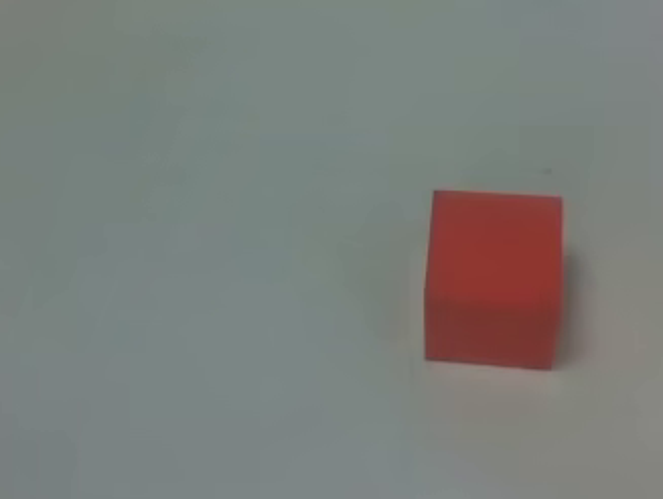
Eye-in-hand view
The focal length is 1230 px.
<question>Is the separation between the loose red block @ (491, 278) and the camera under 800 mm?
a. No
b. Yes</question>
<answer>b</answer>
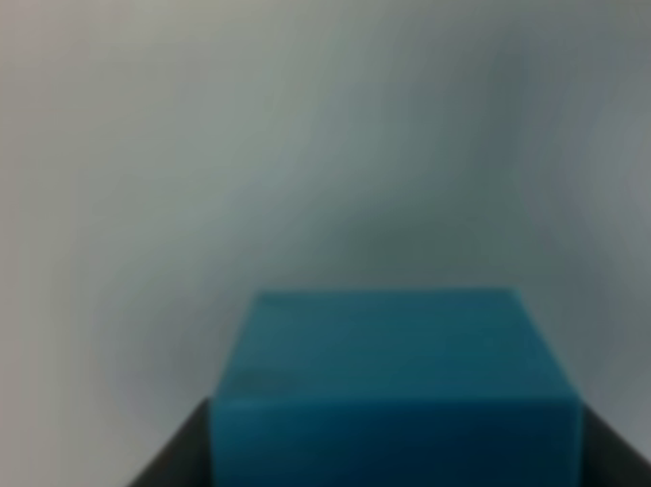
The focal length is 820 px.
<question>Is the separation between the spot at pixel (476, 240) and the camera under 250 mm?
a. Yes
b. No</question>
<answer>a</answer>
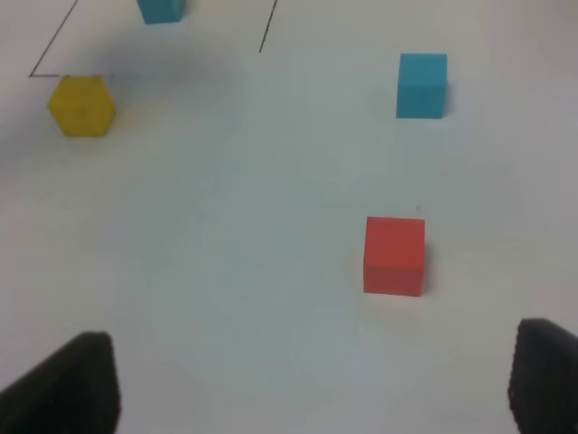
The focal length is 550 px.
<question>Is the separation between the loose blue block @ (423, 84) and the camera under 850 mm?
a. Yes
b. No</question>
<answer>a</answer>
